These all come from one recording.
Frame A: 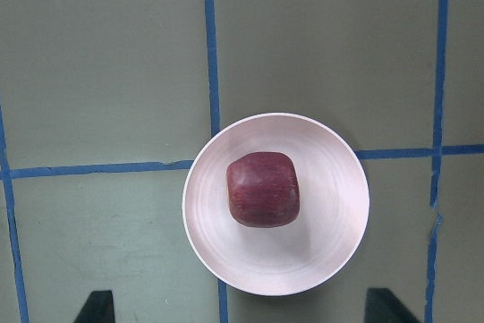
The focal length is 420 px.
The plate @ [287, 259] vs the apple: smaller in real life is the apple.
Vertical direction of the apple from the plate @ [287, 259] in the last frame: up
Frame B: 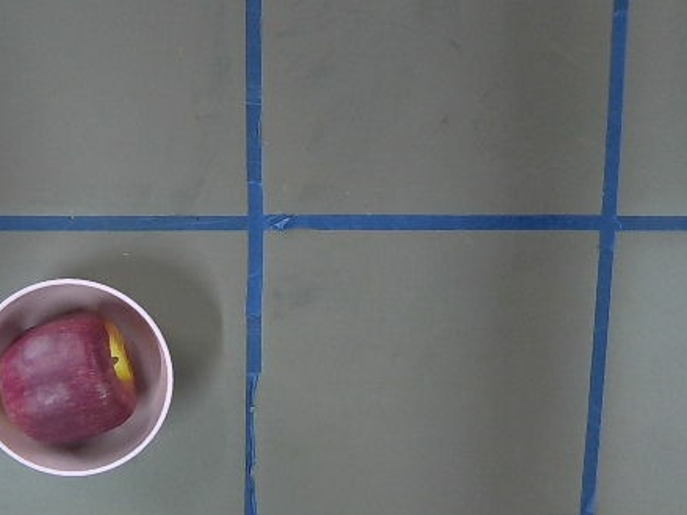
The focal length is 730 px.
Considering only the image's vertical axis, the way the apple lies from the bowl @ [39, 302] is down.
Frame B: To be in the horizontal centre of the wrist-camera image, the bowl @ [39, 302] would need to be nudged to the right.
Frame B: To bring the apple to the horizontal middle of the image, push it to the right.
